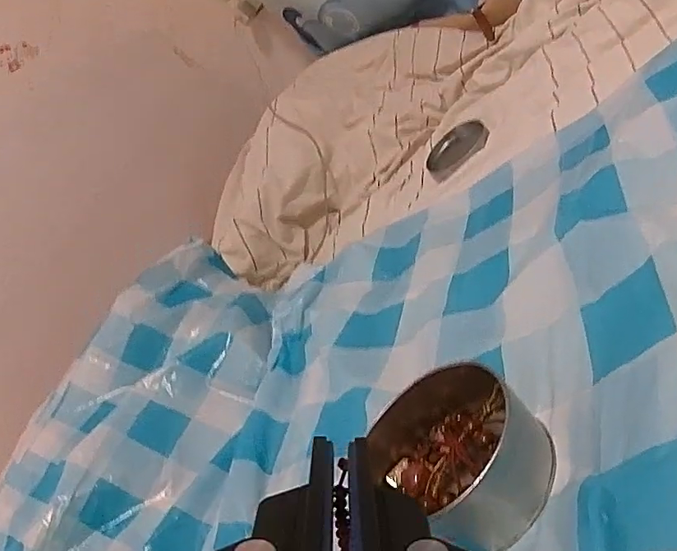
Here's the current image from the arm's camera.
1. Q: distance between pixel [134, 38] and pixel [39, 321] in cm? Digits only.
82.0
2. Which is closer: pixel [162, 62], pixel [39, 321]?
pixel [39, 321]
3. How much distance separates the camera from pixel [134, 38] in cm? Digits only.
119.1
